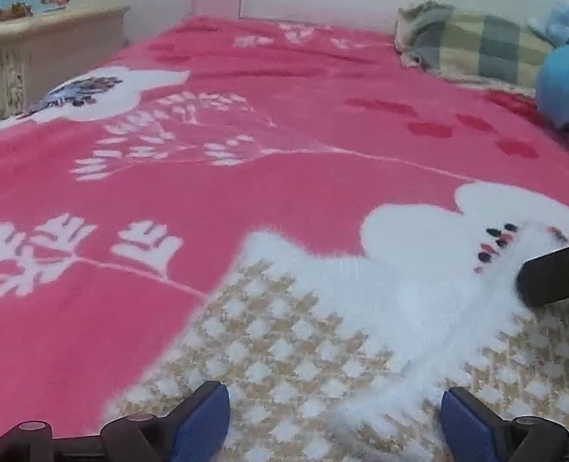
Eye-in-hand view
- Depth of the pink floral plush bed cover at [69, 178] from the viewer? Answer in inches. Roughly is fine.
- Its depth is about 12 in.
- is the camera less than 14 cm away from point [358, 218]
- No.
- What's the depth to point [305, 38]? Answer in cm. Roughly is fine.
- Looks like 72 cm.
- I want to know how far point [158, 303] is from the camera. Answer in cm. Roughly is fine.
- Looks like 21 cm.
